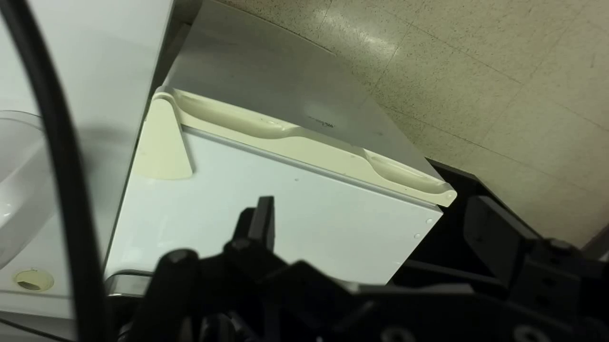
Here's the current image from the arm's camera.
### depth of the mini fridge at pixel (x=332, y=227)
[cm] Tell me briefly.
The z-distance from the camera to the mini fridge at pixel (x=332, y=227) is 53.3 cm.

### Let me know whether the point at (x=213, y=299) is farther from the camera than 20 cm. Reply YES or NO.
NO

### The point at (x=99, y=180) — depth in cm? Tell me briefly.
Seen from the camera, the point at (x=99, y=180) lies at a depth of 59.4 cm.

